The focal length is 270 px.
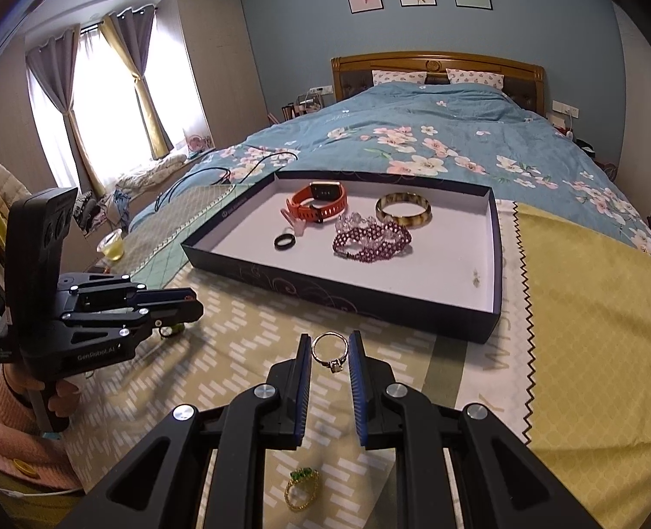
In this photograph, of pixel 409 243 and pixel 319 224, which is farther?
pixel 319 224

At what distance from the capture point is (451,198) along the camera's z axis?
0.897 feet

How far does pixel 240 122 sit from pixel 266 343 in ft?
9.18

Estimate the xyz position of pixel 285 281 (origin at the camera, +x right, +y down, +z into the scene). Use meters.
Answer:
(-0.031, 0.013, 0.204)

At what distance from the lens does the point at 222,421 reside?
0.07m

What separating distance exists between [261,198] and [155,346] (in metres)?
0.24

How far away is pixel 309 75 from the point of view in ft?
6.97

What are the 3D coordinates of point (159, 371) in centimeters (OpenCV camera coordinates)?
(-13.7, 8.6, 17.4)

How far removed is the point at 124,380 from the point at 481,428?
0.843 feet

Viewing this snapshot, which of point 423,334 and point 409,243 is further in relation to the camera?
point 409,243

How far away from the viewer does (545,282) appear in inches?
6.73

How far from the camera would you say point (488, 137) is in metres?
0.79

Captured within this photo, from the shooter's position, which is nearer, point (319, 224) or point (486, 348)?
point (486, 348)

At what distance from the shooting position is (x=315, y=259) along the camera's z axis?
9.68 inches

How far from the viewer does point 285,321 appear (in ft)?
0.65

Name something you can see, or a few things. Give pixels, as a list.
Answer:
- silver ring [329,351]

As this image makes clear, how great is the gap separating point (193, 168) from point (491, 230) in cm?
116.1

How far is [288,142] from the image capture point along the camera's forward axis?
1.07 meters
